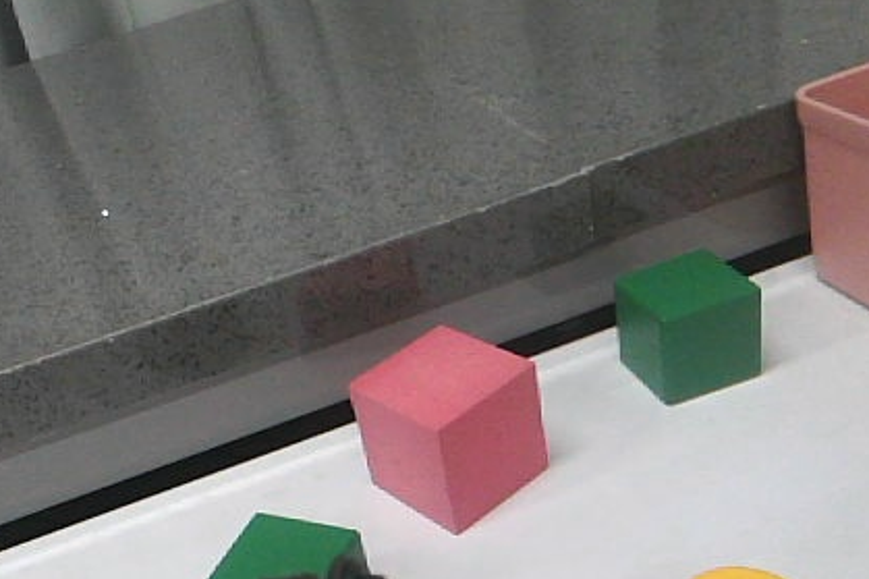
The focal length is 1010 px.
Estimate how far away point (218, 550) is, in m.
0.484
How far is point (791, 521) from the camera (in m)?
0.416
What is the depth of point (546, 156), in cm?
52.0
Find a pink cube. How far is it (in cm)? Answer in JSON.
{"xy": [449, 411], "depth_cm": 43.0}
